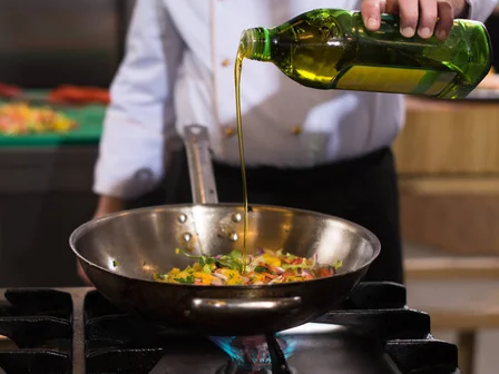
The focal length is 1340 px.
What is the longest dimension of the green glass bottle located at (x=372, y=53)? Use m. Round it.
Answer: 0.3
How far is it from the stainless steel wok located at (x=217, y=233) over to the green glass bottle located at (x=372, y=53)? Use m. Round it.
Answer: 0.3
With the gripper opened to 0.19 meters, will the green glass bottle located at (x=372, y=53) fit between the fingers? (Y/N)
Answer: Y
